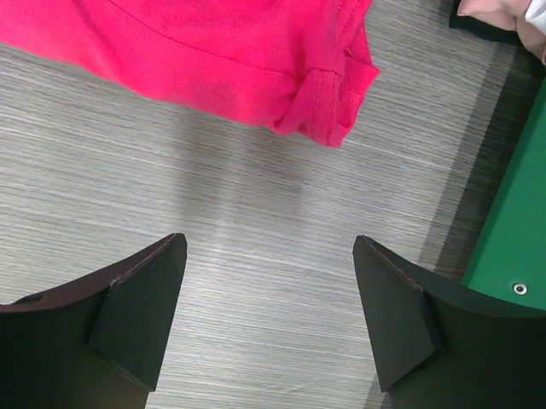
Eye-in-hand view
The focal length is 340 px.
How big is the sideways gap from the hand to the green cloth at (508, 256), and which way, in centimeters? Count right as positive. Answer: +13.9
Looking at the image, how far left or right of the fingertips is the pale pink cloth at (505, 14), in centimeters? Positive means right. Answer: +12.4
How deep is the pale pink cloth at (505, 14) relative to the fingertips, in the gripper's pointing direction, in centimeters? Answer: 10.8
depth from camera for the green cloth at (508, 256)
Answer in centimeters. Answer: 19.2
